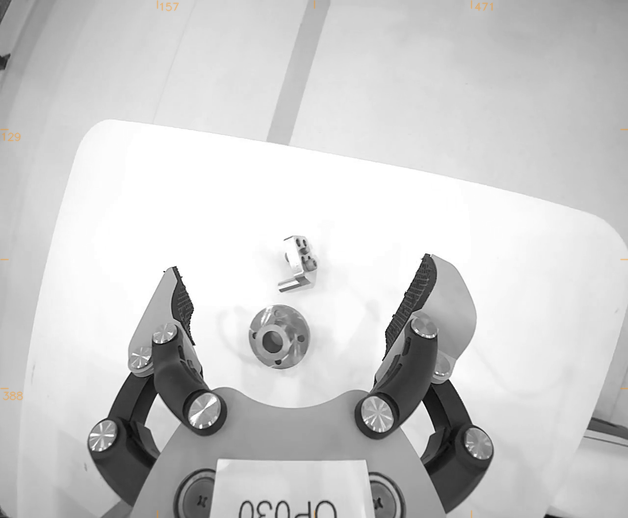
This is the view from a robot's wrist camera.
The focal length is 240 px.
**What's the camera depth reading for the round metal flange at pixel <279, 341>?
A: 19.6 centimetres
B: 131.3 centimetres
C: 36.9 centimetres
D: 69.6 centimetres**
A

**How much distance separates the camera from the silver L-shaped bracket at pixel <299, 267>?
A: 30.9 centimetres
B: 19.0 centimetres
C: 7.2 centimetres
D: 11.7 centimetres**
B

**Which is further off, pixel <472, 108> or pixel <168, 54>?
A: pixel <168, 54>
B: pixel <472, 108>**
A

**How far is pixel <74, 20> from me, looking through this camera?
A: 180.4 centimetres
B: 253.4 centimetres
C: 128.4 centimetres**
C

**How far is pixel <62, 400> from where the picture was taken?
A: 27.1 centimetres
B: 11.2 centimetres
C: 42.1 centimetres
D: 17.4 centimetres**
A

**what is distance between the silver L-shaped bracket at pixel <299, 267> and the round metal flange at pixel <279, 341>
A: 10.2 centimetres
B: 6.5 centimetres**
B

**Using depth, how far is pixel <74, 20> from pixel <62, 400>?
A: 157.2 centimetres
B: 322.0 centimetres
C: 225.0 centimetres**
C

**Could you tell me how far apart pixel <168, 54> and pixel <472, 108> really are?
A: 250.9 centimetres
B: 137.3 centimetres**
B

